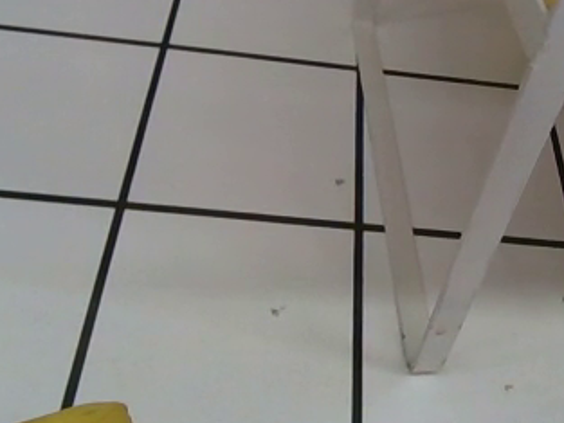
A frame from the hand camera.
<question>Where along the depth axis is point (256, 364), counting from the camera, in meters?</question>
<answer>0.267</answer>
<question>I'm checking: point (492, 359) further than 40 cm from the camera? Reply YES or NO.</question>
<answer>NO.</answer>
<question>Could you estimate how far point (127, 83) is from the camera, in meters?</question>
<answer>0.348</answer>
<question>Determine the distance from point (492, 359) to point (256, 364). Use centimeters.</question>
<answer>9.1</answer>
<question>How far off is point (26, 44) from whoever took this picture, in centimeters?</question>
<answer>35.9</answer>
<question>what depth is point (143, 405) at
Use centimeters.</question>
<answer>25.6</answer>
